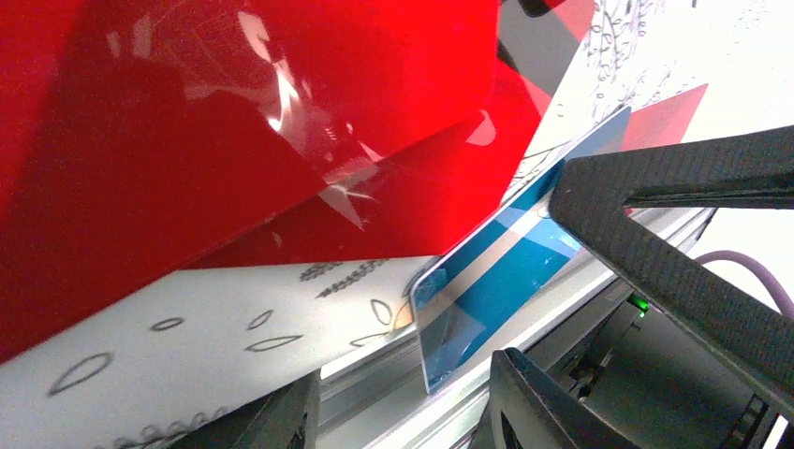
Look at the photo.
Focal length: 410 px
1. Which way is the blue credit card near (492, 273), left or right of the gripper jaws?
Right
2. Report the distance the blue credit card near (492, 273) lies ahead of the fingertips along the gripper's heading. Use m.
Roughly 0.015 m
